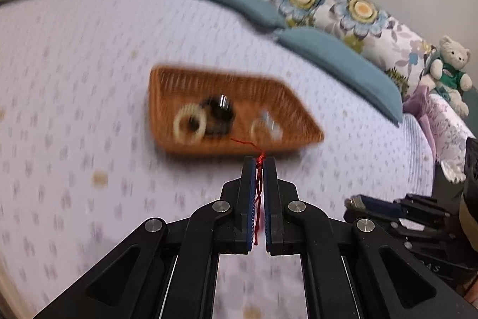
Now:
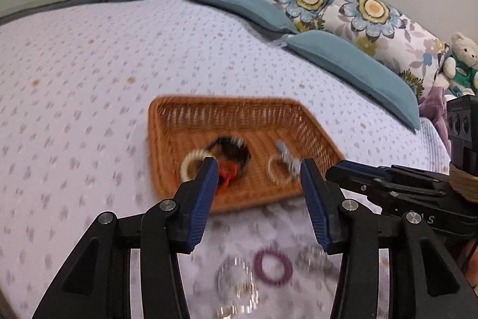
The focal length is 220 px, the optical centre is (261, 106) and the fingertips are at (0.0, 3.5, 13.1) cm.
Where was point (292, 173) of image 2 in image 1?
[272, 137]
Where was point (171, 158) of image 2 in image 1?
[166, 115]
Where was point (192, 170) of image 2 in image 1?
[183, 124]
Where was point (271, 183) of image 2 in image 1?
[252, 143]
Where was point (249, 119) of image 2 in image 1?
[237, 92]
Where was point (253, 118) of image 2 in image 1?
[240, 91]
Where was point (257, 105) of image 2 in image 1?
[245, 81]
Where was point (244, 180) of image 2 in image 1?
[228, 136]
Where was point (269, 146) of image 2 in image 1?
[253, 113]
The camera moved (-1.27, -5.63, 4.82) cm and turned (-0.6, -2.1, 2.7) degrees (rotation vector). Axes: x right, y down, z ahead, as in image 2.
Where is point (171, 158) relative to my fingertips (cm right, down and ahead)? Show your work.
Same point in image 1: (166, 115)
Lens distortion: too large to triangulate
Depth ≈ 28.8 cm
Right of the camera ≈ -12.7 cm
Down from the camera ≈ 7.5 cm
Offset = (right, down, depth) − fingertips = (-12.7, 7.5, 28.8) − (0.0, 3.5, 13.1) = (-12.7, 4.0, 15.7) cm
If I closed now, would that point be between the fingertips? no
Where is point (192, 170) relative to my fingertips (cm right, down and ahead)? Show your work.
Same point in image 1: (183, 124)
Lens distortion: too large to triangulate
Depth ≈ 27.4 cm
Right of the camera ≈ -9.2 cm
Down from the camera ≈ 8.6 cm
Offset = (right, down, depth) − fingertips = (-9.2, 8.6, 27.4) − (0.0, 3.5, 13.1) = (-9.2, 5.1, 14.3) cm
If I closed now, would that point be between the fingertips? no
